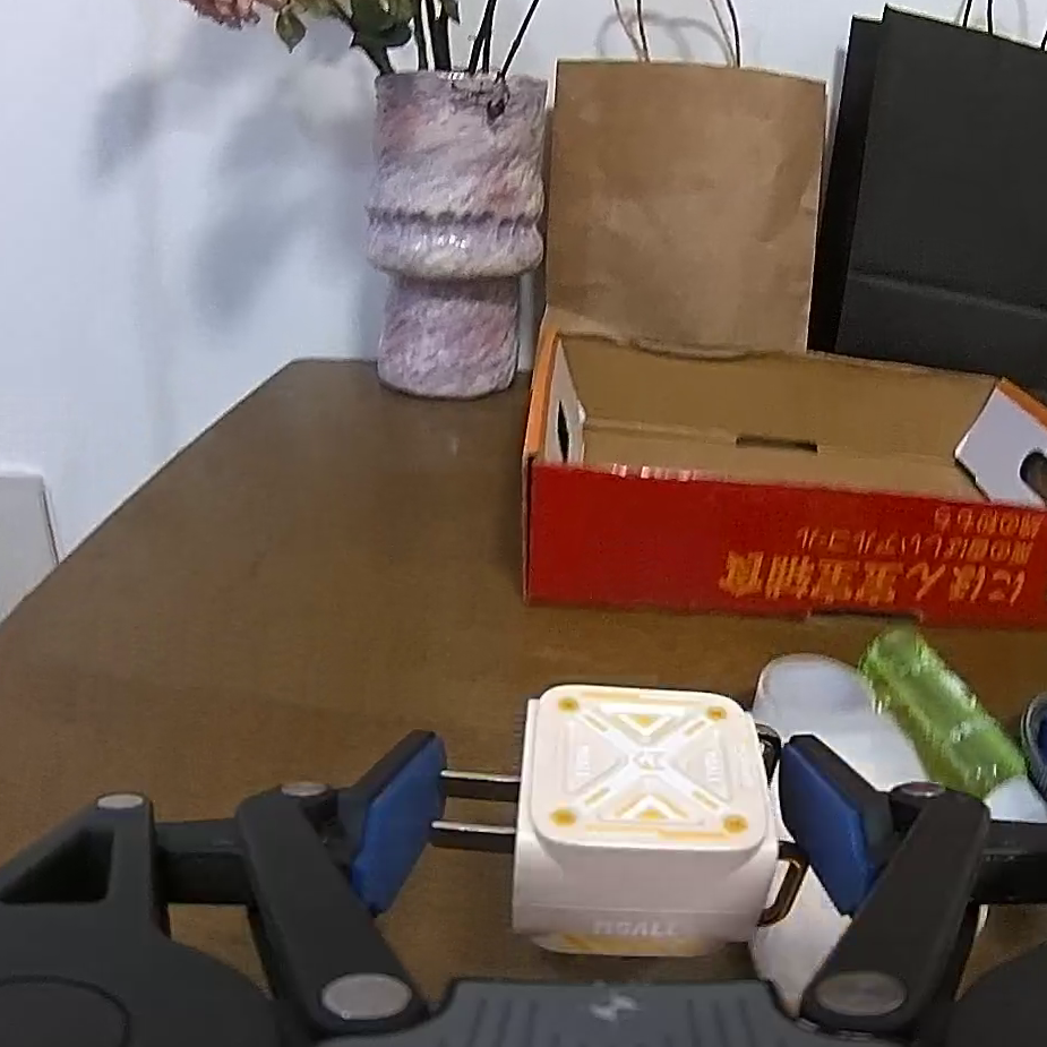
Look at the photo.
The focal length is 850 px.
### The arm must reach the white cube charger, starting from the vase; which direction across the image is that, right or left?
Right

### Suppose the white cube charger is rotated so it points at the green spray bottle at (937, 714). Does it then point right or left in the camera's view?
Right

### If the green spray bottle at (937, 714) and the vase were swept rightward together in the camera's view, which of the vase or the green spray bottle at (937, 714) would be at the back, liable to be bumped from behind?
The vase

